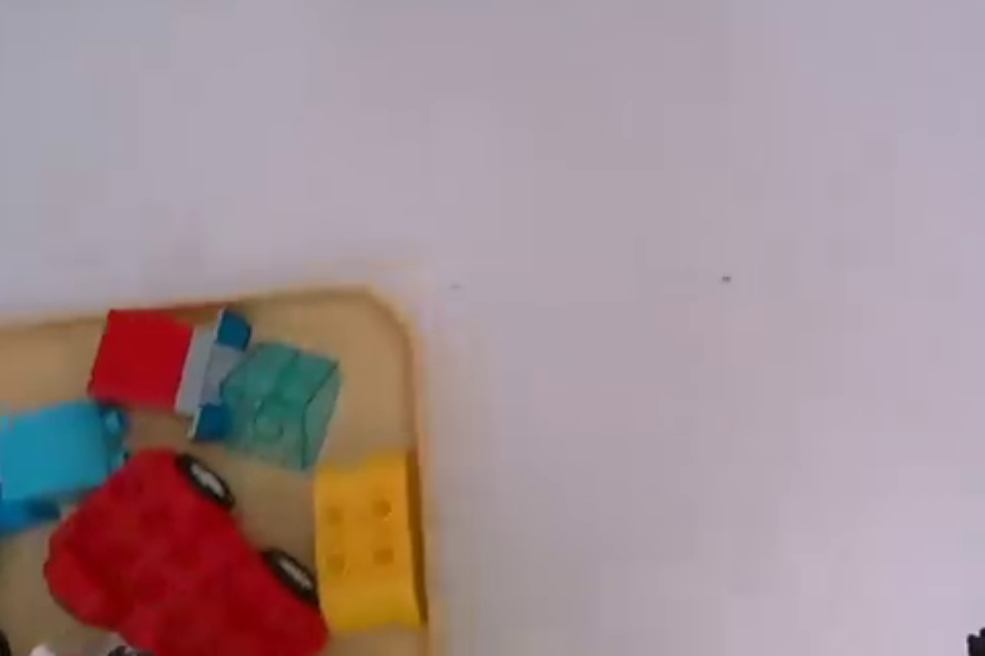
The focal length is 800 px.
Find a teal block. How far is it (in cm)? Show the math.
Pixel: (280, 394)
Opposite edges: (258, 458), (294, 349)
Size in the image = sqrt((294 - 258)**2 + (458 - 349)**2) = 115 px
Physical size ~ 4.3 cm
Distance = focal length * physical size / size in the image = 800 * 4.3 / 115 = 29.9 cm
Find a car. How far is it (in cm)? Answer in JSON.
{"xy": [152, 562], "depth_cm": 27.0}
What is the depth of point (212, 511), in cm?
27.3
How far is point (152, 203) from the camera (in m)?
0.329
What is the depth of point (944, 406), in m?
0.297
